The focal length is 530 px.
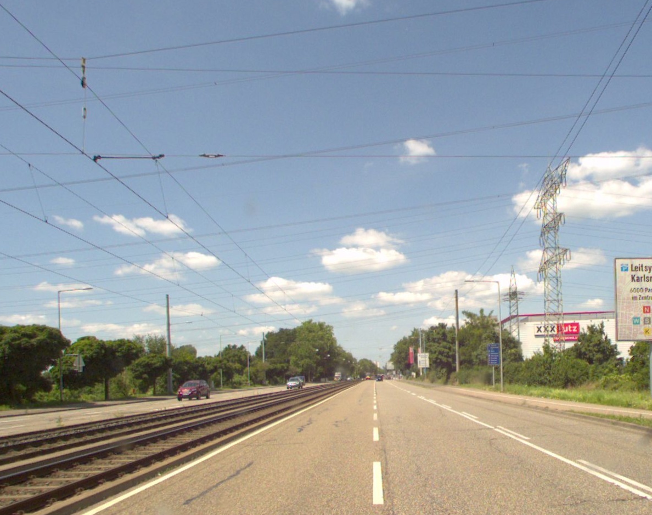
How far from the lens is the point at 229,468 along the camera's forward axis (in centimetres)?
887

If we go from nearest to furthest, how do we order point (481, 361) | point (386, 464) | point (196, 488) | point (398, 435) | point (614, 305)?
point (196, 488) < point (386, 464) < point (398, 435) < point (614, 305) < point (481, 361)

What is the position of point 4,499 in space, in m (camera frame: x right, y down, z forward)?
(-4.78, 3.62, 8.26)

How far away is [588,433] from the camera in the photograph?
11481 mm

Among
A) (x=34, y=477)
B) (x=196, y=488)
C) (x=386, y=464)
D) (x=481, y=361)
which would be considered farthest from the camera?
(x=481, y=361)

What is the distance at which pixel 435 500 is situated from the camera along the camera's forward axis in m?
5.92

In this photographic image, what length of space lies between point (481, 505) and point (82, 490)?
239 inches

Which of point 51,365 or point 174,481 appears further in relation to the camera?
point 51,365

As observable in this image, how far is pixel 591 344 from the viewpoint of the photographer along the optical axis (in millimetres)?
56989

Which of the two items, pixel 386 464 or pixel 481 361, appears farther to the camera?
pixel 481 361

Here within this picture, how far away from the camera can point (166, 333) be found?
6435 centimetres

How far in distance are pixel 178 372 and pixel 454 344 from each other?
34405 millimetres

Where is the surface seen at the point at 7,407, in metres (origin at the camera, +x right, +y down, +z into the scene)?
(-20.44, 9.88, 36.99)

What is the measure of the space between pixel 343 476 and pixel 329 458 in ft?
6.11

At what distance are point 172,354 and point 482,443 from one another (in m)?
61.7

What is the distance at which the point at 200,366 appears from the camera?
224 ft

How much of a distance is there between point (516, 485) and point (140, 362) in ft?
185

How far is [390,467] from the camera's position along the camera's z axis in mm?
8278

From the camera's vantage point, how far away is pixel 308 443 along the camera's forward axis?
1174cm

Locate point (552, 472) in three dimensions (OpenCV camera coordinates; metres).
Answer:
(3.40, 3.12, 7.15)

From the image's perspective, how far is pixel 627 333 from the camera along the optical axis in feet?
61.7

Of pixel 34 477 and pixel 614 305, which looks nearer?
pixel 34 477

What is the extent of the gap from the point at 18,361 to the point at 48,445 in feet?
87.1
